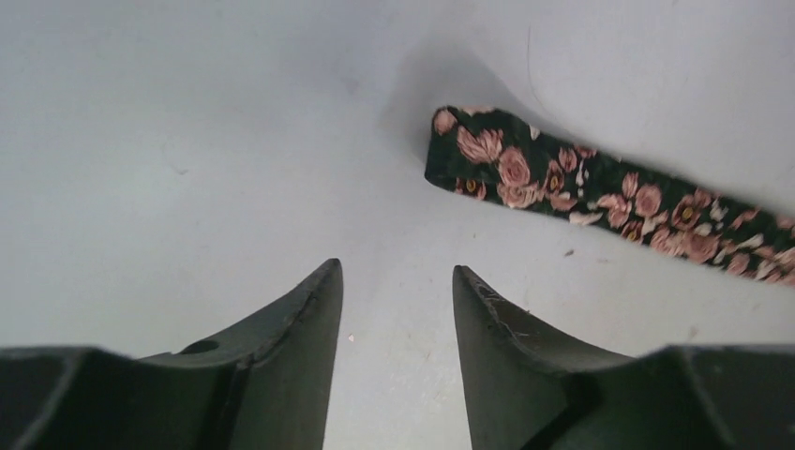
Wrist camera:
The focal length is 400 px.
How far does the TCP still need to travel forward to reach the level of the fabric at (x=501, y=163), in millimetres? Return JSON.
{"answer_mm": 77}
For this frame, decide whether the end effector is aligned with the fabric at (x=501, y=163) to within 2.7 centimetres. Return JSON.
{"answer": false}
